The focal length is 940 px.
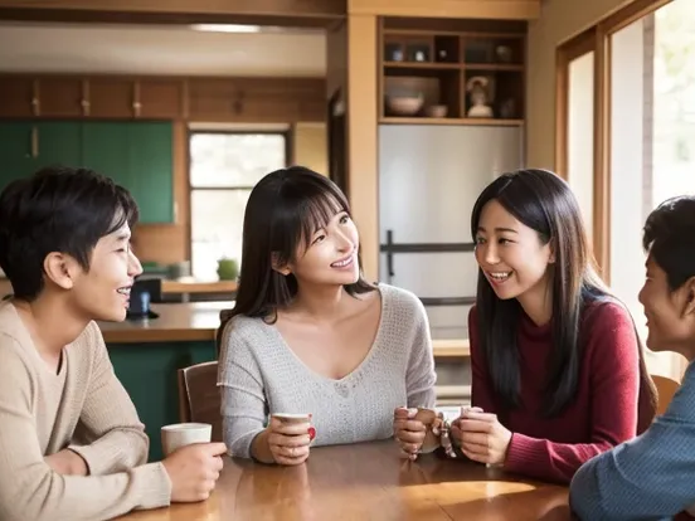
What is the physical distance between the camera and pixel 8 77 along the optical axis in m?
7.81

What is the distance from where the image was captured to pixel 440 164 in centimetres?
554

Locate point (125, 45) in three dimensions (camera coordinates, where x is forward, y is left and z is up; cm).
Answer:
(697, 163, 158)

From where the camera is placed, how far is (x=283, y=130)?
828 centimetres

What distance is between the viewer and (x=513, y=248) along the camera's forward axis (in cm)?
173

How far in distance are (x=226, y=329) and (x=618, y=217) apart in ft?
10.4

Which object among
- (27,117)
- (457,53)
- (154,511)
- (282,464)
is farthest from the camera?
(27,117)

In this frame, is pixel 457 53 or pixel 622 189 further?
pixel 457 53

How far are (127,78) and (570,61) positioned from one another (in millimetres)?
4173

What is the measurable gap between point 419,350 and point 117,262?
761 mm

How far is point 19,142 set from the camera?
788cm

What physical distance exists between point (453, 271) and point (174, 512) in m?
4.27

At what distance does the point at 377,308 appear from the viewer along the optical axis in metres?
2.04

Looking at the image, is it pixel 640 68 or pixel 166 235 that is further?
pixel 166 235

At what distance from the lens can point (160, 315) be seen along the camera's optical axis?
4.16m

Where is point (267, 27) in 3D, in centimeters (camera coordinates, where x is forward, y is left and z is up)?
(556, 47, 137)

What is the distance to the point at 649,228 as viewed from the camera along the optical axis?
1.38 meters

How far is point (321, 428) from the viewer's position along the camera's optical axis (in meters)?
1.90

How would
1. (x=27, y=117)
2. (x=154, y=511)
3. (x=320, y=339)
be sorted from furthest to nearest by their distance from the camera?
(x=27, y=117), (x=320, y=339), (x=154, y=511)

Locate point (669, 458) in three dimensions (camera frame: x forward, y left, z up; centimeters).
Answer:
(122, -42, -26)

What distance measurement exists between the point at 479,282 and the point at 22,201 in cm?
92

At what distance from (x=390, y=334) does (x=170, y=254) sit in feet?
21.2

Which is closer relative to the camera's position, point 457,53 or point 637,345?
point 637,345
